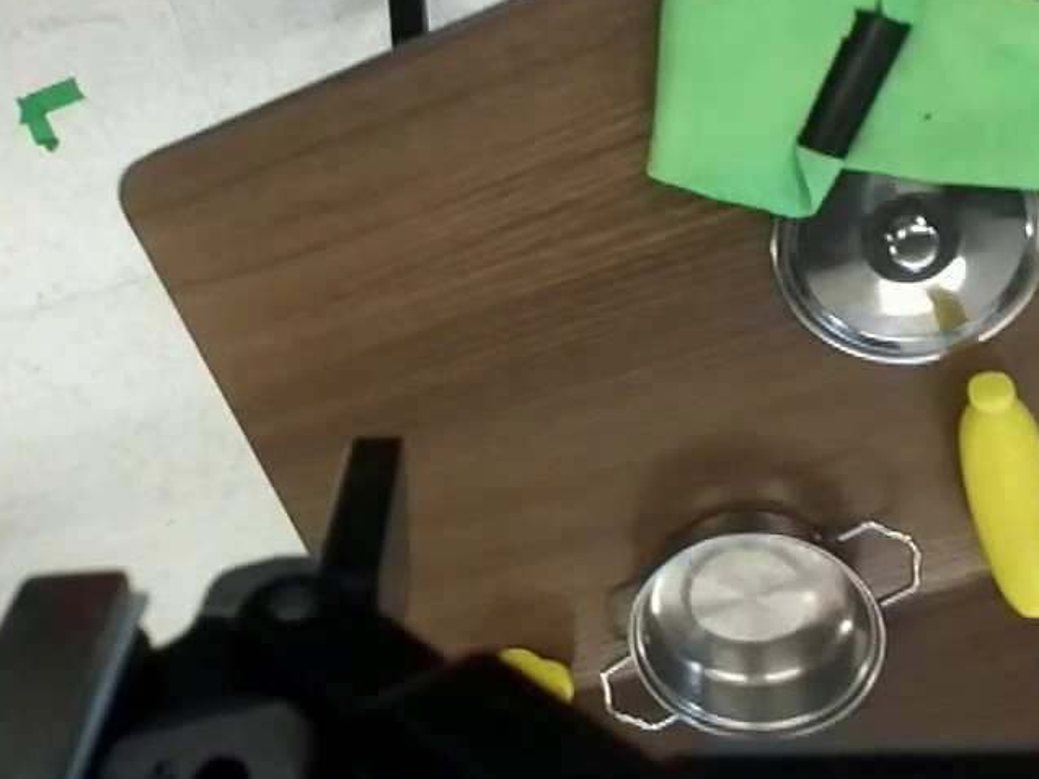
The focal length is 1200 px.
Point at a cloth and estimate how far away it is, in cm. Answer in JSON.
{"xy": [1023, 90], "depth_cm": 40.5}
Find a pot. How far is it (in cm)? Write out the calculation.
Location: (756, 631)
Edge pixels: (628, 614), (885, 632)
Size in pixels = √((885 − 628)² + (632 − 614)²) = 258 px
True size ≈ 10.4 cm
Distance from the camera = focal length × true size / size in pixels = 1200 × 10.4 / 258 = 48.4 cm
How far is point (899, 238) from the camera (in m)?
0.436
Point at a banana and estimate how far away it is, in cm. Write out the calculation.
Location: (1008, 499)
Edge pixels: (985, 372), (1037, 617)
Size in pixels = √((1037 − 985)² + (617 − 372)²) = 250 px
True size ≈ 9.9 cm
Distance from the camera = focal length × true size / size in pixels = 1200 × 9.9 / 250 = 47.5 cm
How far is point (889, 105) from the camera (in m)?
0.414
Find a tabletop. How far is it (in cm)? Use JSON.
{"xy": [468, 281], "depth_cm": 46.6}
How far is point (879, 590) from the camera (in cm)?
49.6
